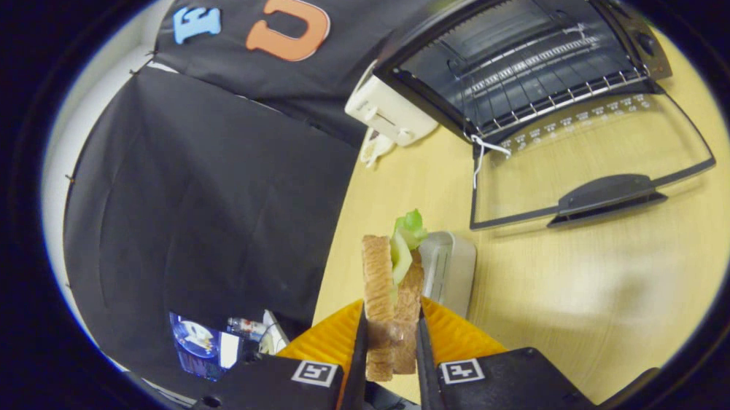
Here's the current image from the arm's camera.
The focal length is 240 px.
dist the surface at [473, 352] to the surface at [189, 171]	117.5 cm
the surface at [391, 301] distance to camera	11.0 cm
camera range to the surface at [205, 206]	91.4 cm
foreground pick, the surface at [189, 171] vs the surface at [473, 352]	the surface at [473, 352]
the surface at [332, 218] ↔ the surface at [207, 119] distance	78.9 cm
camera depth of the surface at [332, 218]	105.5 cm
